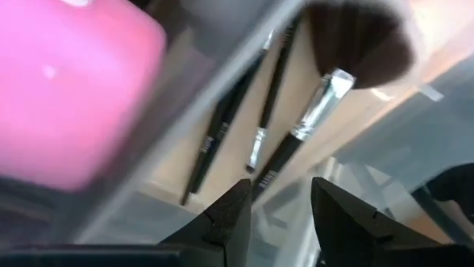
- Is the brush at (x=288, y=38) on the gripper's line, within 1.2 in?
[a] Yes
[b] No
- b
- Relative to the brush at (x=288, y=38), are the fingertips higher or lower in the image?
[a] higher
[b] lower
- b
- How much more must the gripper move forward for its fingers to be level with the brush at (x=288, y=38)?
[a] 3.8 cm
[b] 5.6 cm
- a
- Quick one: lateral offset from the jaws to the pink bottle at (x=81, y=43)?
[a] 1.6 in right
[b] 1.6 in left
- b
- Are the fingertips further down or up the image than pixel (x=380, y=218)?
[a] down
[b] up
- b
